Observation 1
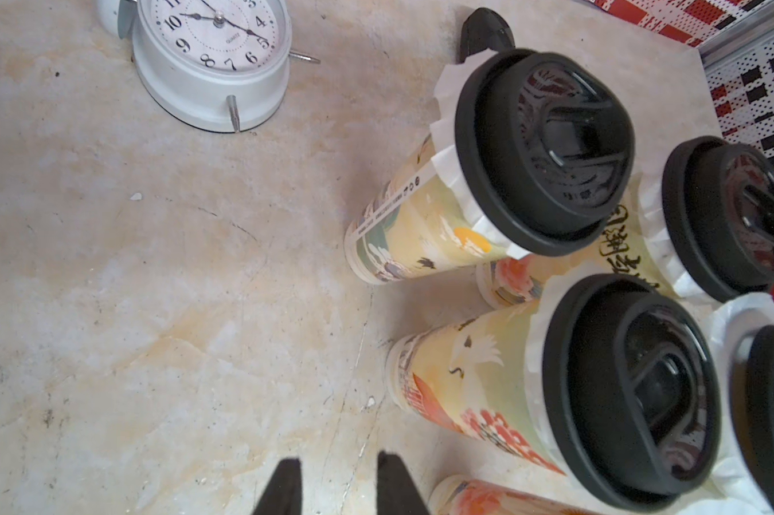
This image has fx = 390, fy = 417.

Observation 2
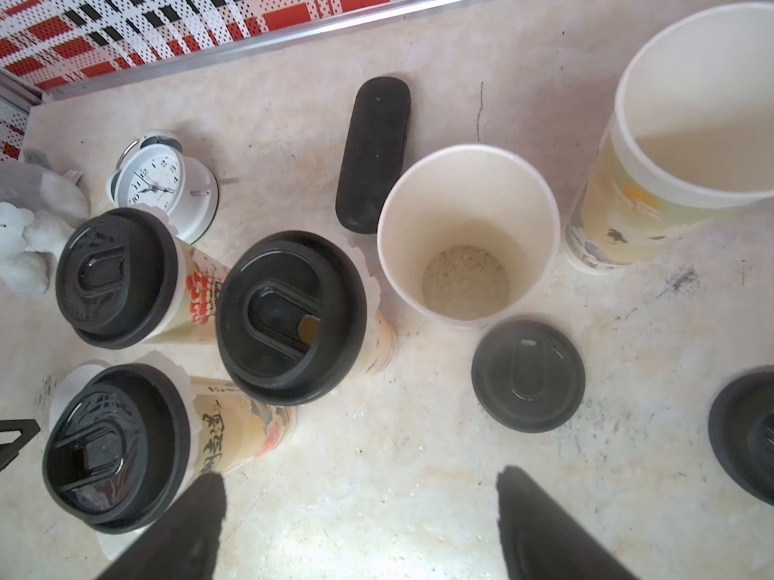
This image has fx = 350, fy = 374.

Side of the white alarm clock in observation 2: left.
